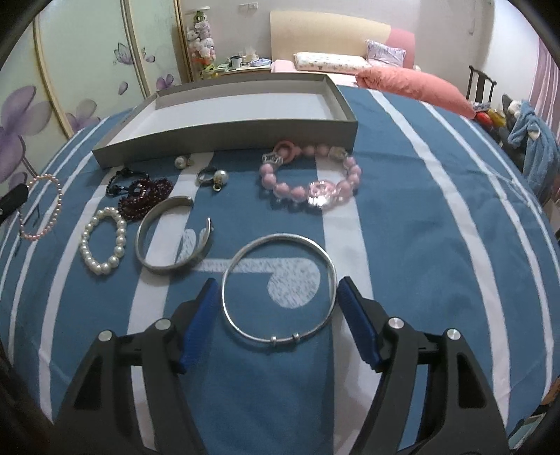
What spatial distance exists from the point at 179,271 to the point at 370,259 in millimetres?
127

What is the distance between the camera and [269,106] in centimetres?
27.2

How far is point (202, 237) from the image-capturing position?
14.6 cm

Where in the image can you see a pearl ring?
(212, 177)

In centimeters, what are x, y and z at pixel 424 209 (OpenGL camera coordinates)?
(12.6, 1.6, -15.5)

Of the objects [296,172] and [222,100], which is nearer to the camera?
[296,172]

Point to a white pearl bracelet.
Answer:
(103,242)

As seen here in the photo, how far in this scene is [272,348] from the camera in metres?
0.103

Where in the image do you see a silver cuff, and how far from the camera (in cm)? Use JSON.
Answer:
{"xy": [172, 238], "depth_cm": 14.6}

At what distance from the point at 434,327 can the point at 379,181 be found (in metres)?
0.129

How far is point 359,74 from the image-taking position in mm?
1128

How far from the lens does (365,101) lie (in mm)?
298

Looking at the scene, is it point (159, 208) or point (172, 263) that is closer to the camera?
point (172, 263)

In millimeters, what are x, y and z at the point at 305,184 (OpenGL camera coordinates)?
(22, 36, -174)

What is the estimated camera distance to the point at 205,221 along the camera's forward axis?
15.5cm

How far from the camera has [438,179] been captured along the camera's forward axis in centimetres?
17.8

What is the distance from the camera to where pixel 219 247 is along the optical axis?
141 mm

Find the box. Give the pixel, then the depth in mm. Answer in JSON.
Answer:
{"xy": [228, 135], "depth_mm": 190}

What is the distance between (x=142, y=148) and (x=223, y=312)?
201mm

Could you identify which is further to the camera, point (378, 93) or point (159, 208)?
point (378, 93)

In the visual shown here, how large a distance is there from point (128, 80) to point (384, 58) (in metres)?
2.150

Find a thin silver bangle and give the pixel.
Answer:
[280, 340]

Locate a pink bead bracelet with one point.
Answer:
[312,179]
